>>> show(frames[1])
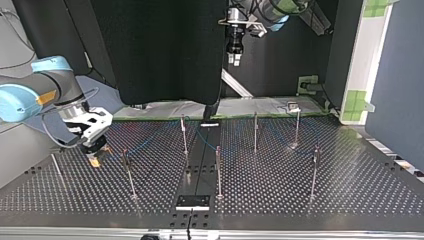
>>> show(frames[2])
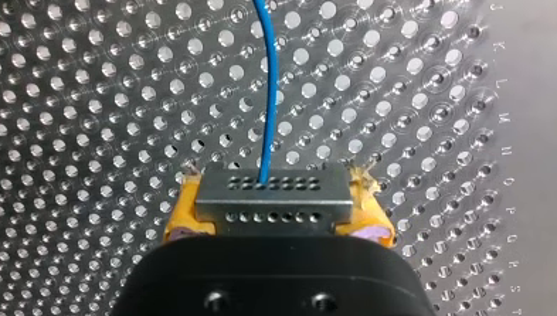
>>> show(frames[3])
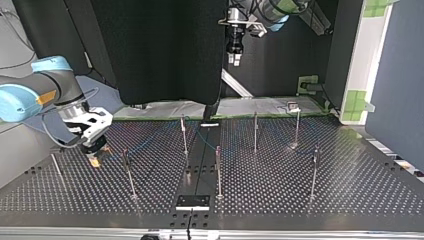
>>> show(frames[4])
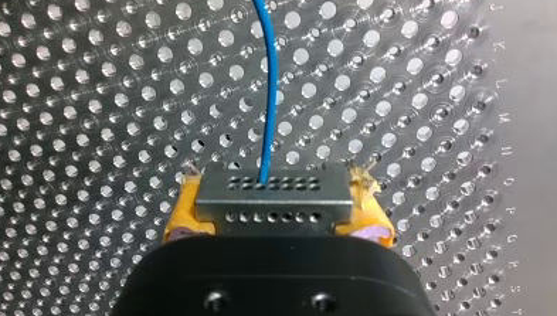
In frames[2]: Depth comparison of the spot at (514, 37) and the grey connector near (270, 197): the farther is the spot at (514, 37).
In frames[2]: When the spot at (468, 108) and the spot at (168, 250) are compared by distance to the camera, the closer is the spot at (168, 250).
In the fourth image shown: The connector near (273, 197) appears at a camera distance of 117 millimetres.
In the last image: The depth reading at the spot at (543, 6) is 219 millimetres.
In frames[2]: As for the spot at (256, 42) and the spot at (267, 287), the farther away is the spot at (256, 42).
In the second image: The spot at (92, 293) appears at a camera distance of 353 millimetres.
